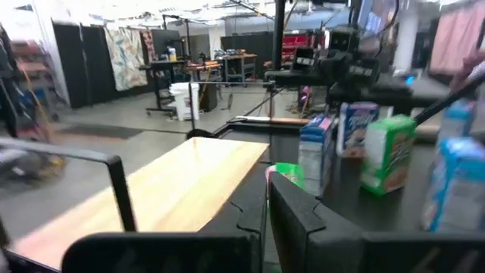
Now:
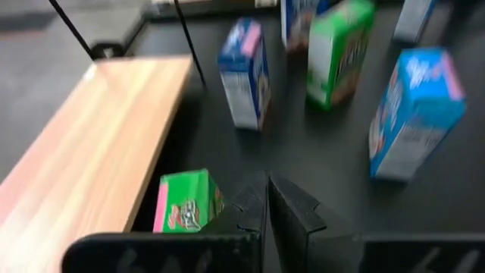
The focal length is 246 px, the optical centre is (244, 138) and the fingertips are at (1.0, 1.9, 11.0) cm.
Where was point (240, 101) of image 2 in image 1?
[311, 164]
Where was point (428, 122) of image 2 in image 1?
[471, 178]
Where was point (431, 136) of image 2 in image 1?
[478, 192]
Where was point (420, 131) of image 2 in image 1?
[467, 187]
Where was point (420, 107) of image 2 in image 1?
[463, 162]
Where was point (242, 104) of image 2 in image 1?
[312, 167]
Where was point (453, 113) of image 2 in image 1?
out of view
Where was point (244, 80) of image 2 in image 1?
[317, 148]
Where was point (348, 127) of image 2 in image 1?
[401, 209]
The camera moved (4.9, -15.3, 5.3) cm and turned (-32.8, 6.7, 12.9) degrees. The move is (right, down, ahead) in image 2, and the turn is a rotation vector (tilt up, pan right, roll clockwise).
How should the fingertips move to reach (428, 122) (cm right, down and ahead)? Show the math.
Match in image 1: (471, 178)
Lens distortion: small
Corrected for the turn = (471, 178) rotated by (32.8, -6.7, -12.9) degrees = (435, -18)
Shift in y = -18 - 122 = -140 px
Pixels from centre = -18 - 138 = -156 px
Depth = (focal length * move down - pixels from centre * move ahead) / shift = (246 * (-15.3) - (-156) * 5.3) / (-140) = (-3763.8 - (-826.8)) / (-140) = -2937 / (-140) = 21.0 cm
Right of the camera ≈ 15.9 cm
Down from the camera ≈ -1.4 cm
From the fingertips = (right, down, depth) - fingertips = (15.9, -1.4, 21.0) - (1.0, 1.9, 11.0) = (14.9, -3.3, 10.0) cm
Between the fingers? no
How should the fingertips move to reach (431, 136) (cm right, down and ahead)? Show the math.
Match in image 1: (478, 192)
Lens distortion: small
Corrected for the turn = (478, 192) rotated by (32.8, -6.7, -12.9) degrees = (438, -3)
Shift in y = -3 - 136 = -139 px
Pixels from centre = -3 - 138 = -141 px
Depth = (focal length * move down - pixels from centre * move ahead) / shift = (246 * (-15.3) - (-141) * 5.3) / (-139) = (-3763.8 - (-747.3)) / (-139) = -3016.5 / (-139) = 21.7 cm
Right of the camera ≈ 16.7 cm
Down from the camera ≈ -0.2 cm
From the fingertips = (right, down, depth) - fingertips = (16.7, -0.2, 21.7) - (1.0, 1.9, 11.0) = (15.7, -2.1, 10.7) cm
Between the fingers? no
